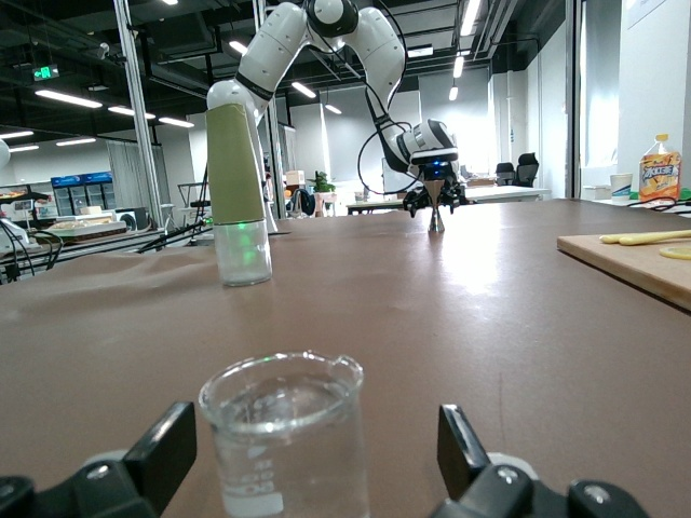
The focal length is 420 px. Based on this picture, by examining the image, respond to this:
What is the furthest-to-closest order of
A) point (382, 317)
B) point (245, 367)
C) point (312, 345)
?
point (382, 317) → point (312, 345) → point (245, 367)

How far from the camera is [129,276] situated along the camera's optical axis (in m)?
0.674

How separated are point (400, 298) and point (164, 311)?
0.255 meters

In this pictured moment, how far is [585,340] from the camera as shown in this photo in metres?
0.287

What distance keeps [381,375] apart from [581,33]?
1598mm

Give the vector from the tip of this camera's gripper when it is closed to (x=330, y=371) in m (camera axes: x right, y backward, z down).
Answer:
(0.000, -0.088, 0.007)

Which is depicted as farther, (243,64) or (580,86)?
(580,86)

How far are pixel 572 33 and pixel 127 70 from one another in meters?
1.768

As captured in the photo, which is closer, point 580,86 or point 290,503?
point 290,503

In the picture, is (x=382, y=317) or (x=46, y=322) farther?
(x=46, y=322)

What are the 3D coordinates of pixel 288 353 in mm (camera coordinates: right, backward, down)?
(-43, -305, 67)

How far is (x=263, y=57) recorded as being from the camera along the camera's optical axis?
38.32 inches

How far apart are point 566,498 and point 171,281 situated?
600mm

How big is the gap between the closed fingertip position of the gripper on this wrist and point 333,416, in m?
0.008

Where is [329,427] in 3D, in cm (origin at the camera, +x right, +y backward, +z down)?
(-0.7, -16.3, 6.5)

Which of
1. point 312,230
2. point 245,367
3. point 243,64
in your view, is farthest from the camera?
point 312,230

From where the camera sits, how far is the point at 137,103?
71.75 inches

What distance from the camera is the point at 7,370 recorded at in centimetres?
31.8

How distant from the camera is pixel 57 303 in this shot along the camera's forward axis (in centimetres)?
52.6

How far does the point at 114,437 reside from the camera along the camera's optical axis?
8.41 inches

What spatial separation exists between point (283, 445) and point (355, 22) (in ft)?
3.252

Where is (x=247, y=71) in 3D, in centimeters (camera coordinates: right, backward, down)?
(-24.3, -100.5, -45.8)

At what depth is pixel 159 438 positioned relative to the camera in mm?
121

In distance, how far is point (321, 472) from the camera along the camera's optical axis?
6.00 inches

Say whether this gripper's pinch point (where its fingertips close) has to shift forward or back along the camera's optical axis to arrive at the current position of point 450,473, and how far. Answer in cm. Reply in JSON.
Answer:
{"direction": "back", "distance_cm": 3.3}

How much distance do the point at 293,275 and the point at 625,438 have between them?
0.460 metres

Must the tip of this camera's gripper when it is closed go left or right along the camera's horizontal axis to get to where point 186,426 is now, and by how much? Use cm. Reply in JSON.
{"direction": "left", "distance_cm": 4.4}
